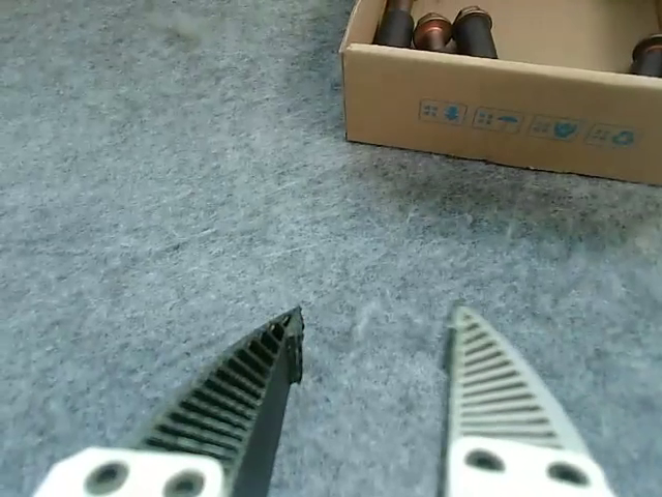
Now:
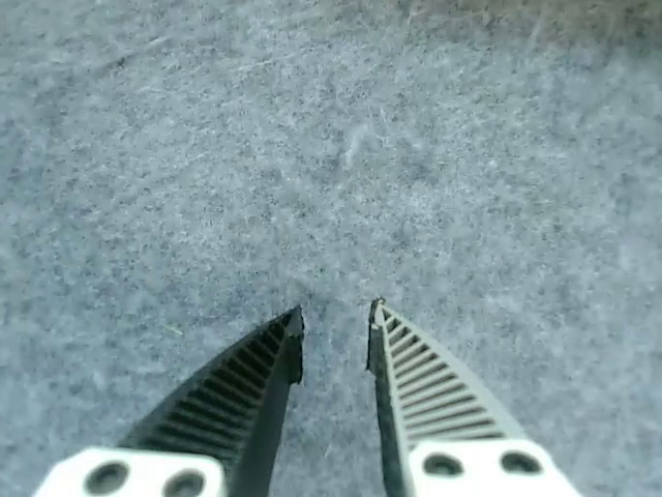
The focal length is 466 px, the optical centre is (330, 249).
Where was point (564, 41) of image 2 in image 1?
[533, 238]
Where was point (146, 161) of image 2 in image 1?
[189, 328]
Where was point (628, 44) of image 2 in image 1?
[586, 240]
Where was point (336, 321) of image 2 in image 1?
[349, 482]
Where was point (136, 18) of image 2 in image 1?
[191, 213]
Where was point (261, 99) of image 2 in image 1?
[288, 279]
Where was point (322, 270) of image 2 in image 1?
[336, 431]
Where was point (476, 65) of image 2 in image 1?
[463, 255]
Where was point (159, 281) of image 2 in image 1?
hidden
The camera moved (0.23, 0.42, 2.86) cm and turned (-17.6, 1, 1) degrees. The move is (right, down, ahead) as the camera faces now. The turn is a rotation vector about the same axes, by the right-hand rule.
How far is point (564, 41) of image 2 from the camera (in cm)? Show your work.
Same point in image 1: (533, 238)
Lens distortion: small
Without the rotation = (533, 238) rotated by (17.6, -1, -1) degrees = (533, 86)
Parallax in y = 86 - 41 = 45 px
Pixels from centre = 86 - 249 = -163 px
Depth = (focal length * move down - pixels from centre * move ahead) / parallax = (466 * 0.42 - (-163) * 2.86) / 45 = (195.72 - (-466.18)) / 45 = 661.9 / 45 = 14.7 cm
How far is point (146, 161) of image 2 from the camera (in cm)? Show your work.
Same point in image 1: (189, 328)
Lens distortion: small
Without the rotation = (189, 328) rotated by (17.6, -1, -1) degrees = (181, 186)
Parallax in x = 181 - 146 = 35 px
Pixels from centre = 181 - 330 = -149 px
Depth = (focal length * move right - pixels from centre * move ahead) / parallax = (466 * 0.23 - (-149) * 2.86) / 35 = (107.18 - (-426.14)) / 35 = 533.32 / 35 = 15.2 cm
